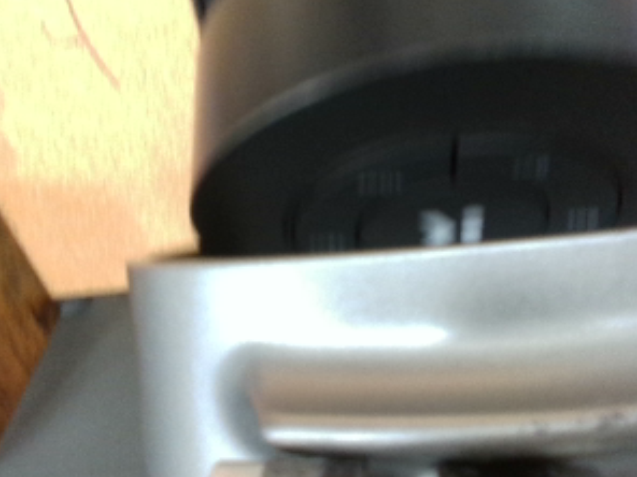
[request] Under 1000 mm from the camera, the point at (121,312)?
1: Yes
2: No
[reply] 1
[request] What distance separates the point at (183,99) from the camera?
1: 896 mm
2: 496 mm
3: 1620 mm
[reply] 2
[request] Distance of the point at (59,160) relative to the point at (125,237)?
1: 87 mm
2: 51 mm
[reply] 1
[request] Depth estimate for the point at (115,396), please.
1: 527 mm
2: 285 mm
3: 974 mm
4: 1802 mm
[reply] 1
[request] Can you estimate how far the point at (183,99) is from the point at (115,396)?
1: 478 mm
2: 239 mm
[reply] 2
